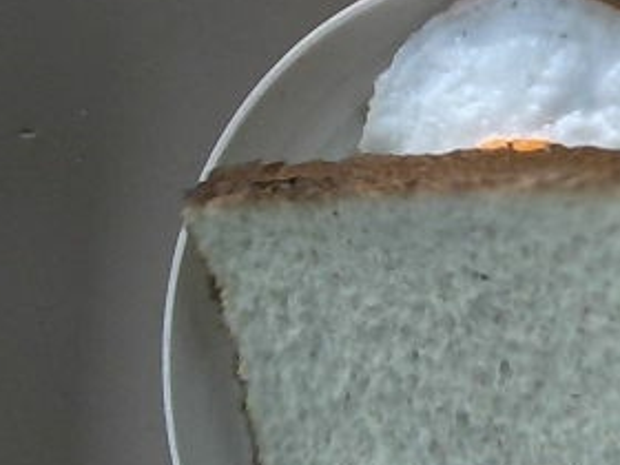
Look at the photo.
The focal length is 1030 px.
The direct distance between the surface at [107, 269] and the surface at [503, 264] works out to 17 cm.
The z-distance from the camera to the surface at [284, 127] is 25 cm.
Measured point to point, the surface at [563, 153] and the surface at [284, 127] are 9 cm apart.
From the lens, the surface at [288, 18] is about 27 cm away.
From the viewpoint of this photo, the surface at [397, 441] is 21 cm away.
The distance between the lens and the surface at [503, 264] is 18 cm.
